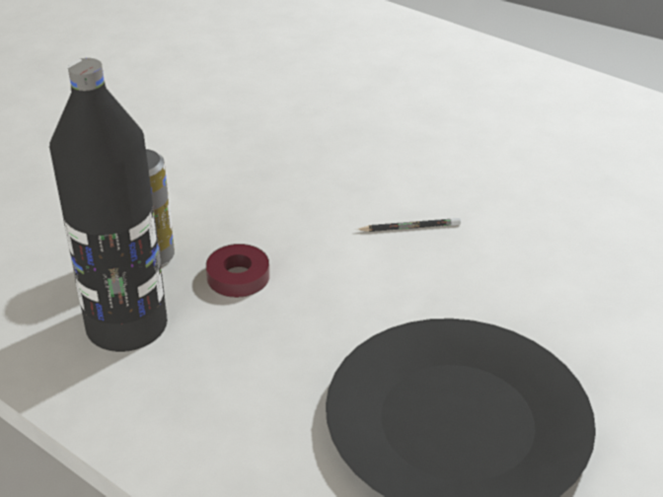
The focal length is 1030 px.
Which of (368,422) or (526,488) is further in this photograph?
(368,422)

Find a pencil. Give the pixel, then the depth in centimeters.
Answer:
[410, 225], 122.3 centimeters

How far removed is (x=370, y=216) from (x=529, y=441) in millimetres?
377

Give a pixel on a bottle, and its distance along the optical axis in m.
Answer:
(109, 214), 0.952 m

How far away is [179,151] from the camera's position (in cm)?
135.2

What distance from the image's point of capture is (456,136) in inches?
54.46

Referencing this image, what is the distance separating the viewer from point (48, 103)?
4.740 ft

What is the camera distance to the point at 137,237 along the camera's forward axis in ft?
3.232

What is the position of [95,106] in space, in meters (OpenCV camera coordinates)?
(-0.210, -0.126, 0.907)

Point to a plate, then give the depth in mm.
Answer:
(460, 413), 999 mm

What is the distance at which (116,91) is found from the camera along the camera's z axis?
57.90 inches

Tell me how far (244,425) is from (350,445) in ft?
0.357

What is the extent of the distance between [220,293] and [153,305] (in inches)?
4.06

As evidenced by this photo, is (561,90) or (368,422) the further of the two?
(561,90)

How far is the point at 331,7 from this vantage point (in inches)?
66.07

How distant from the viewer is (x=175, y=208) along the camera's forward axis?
125.6cm

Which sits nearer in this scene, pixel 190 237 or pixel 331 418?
pixel 331 418

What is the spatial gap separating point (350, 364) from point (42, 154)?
562 mm

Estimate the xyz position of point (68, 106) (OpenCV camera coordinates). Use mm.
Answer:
(-235, -128, 915)

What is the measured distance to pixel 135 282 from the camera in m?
1.014
